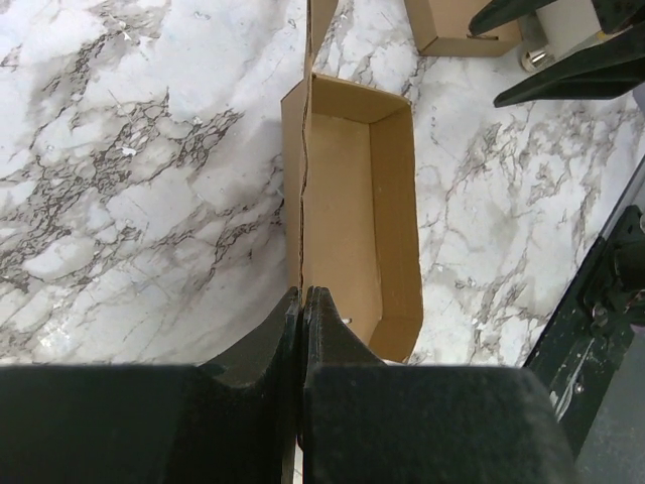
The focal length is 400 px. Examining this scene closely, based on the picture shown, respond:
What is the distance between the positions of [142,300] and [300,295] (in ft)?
0.594

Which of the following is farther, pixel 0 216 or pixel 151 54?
pixel 151 54

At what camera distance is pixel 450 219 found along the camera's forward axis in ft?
1.327

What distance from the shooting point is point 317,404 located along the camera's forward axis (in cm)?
3.2

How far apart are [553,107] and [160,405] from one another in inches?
23.69

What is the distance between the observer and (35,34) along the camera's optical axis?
0.259 metres

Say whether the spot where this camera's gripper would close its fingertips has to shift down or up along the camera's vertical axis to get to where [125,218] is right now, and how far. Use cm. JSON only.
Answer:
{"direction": "up", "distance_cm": 3.8}

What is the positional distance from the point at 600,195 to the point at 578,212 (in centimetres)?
6.0

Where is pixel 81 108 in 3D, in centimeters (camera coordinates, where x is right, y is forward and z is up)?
(-16.7, 26.6, 9.4)

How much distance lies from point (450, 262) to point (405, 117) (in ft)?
0.509

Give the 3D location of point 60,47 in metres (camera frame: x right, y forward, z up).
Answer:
(-0.180, 0.265, 0.135)

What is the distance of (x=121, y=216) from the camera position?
0.269 meters

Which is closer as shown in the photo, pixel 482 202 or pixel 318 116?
pixel 318 116

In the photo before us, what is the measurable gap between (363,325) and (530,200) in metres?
0.276

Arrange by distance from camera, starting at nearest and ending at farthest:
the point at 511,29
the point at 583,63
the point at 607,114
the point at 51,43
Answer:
the point at 583,63
the point at 51,43
the point at 511,29
the point at 607,114

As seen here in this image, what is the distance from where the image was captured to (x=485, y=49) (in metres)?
0.437

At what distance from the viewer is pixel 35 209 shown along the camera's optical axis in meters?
0.248

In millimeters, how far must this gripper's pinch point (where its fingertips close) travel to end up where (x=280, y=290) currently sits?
168

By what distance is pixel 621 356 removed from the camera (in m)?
0.505

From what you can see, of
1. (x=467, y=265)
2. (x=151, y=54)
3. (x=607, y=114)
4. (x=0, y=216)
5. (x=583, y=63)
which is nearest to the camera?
(x=583, y=63)

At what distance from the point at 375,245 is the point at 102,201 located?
0.698 feet

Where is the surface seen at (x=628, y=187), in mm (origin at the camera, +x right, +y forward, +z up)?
(439, 567, 87)

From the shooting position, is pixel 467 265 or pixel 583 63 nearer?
pixel 583 63

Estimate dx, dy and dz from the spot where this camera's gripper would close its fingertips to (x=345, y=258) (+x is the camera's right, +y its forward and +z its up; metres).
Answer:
(0.023, 0.181, 0.009)

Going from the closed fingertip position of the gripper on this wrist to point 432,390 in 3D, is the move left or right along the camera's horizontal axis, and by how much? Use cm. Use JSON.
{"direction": "right", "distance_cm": 1.6}

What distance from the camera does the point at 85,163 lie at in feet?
0.863

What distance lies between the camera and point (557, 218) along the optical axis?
48.5cm
